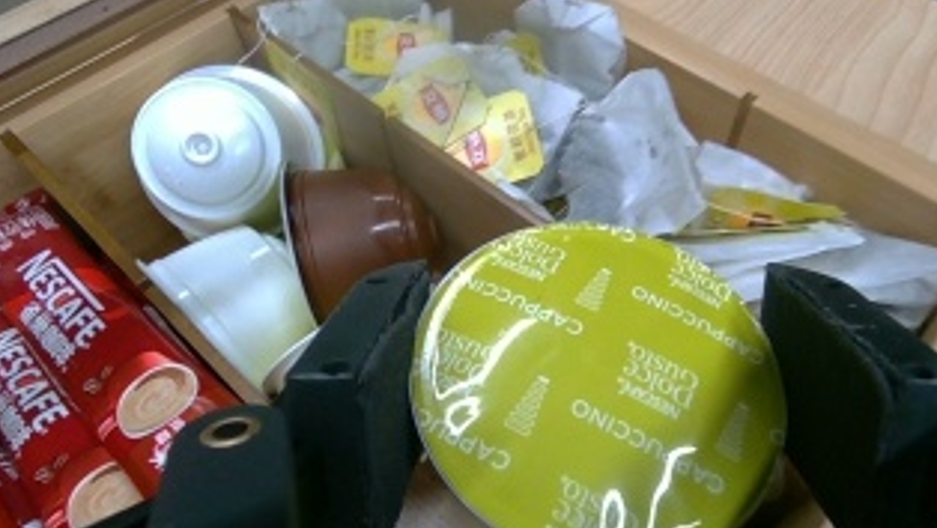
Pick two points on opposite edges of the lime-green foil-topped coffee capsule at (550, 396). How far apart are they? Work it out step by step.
Actual size: about 4.5 cm
Edge pixels: (413, 396), (780, 396)
Size in the image = 780 - 413 = 367 px
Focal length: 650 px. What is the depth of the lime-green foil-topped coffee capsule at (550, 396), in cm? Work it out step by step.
Depth = focal length * actual size / size in the image = 650 * 4.5 / 367 = 8.0 cm
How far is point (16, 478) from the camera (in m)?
0.126
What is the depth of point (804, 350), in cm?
8.1
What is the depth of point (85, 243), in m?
0.162
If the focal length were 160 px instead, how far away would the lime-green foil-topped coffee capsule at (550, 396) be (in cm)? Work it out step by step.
Depth = focal length * actual size / size in the image = 160 * 4.5 / 367 = 2.0 cm
